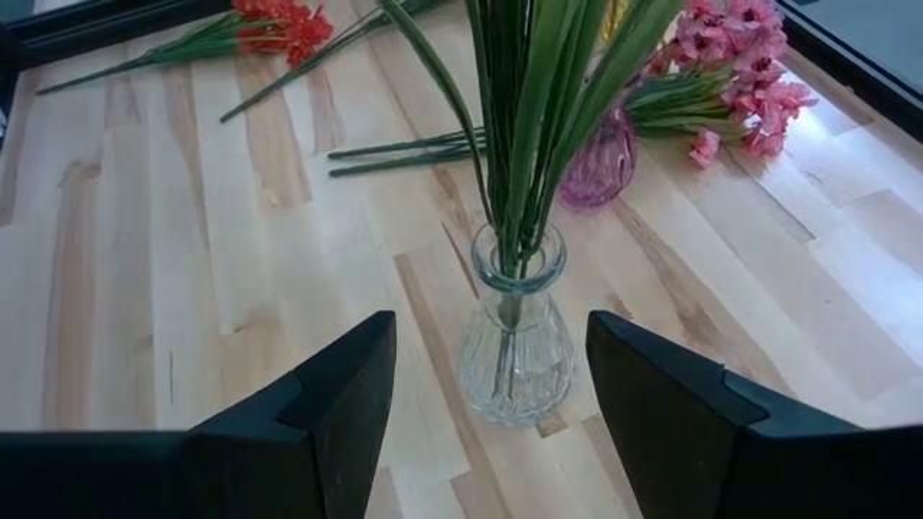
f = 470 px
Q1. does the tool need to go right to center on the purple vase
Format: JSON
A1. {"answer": true}

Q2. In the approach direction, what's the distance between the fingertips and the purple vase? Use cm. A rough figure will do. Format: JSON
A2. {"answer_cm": 23}

